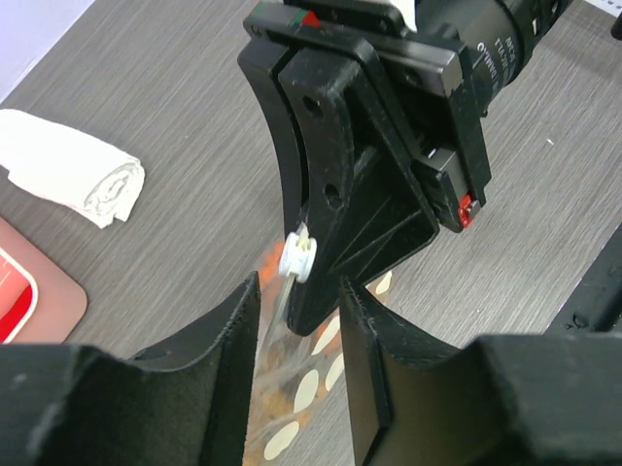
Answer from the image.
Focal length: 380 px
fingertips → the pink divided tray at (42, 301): 0.33 metres
